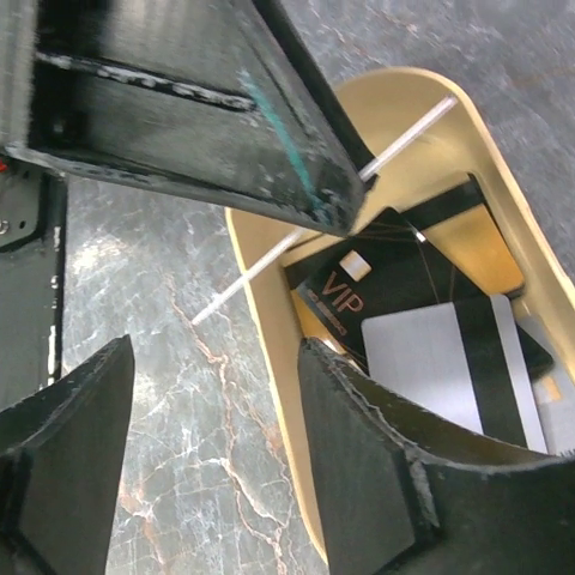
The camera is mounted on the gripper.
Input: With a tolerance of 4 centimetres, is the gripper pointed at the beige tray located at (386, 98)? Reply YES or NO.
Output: NO
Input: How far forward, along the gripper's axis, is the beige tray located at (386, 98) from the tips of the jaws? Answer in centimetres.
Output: 11.3 centimetres
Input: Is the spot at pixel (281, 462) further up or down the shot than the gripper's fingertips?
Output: down
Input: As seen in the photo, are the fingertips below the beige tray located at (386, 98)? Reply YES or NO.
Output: YES
